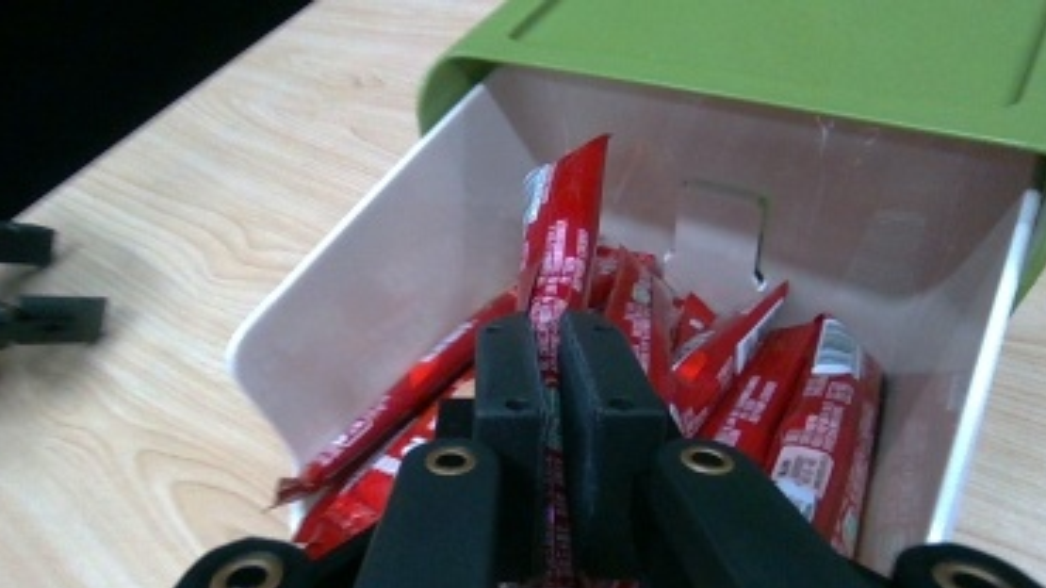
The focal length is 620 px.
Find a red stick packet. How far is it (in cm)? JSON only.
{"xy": [719, 351], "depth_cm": 17.0}
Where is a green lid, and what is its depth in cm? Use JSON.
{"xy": [948, 66], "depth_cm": 12.8}
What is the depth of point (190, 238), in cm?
36.2
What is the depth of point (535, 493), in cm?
8.1
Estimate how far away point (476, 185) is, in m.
0.19
